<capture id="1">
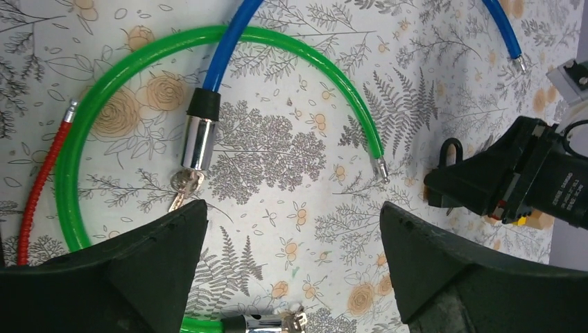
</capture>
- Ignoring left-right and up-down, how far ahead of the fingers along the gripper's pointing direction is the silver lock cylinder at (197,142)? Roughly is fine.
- 8 cm
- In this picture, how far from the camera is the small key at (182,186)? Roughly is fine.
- 24 cm
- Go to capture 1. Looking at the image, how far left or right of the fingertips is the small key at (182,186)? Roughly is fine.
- 9 cm left
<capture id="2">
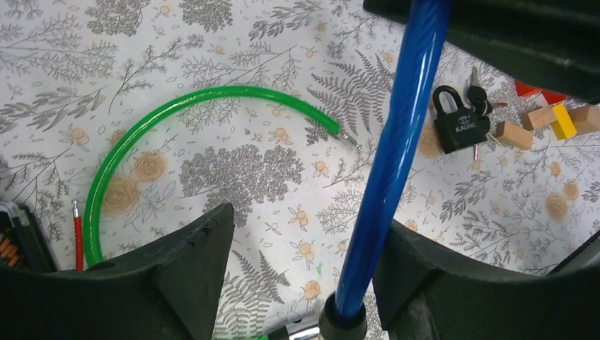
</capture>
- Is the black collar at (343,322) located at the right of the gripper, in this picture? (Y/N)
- Y
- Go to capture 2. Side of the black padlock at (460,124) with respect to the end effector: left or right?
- Right
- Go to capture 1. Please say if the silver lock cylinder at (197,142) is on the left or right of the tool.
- Left
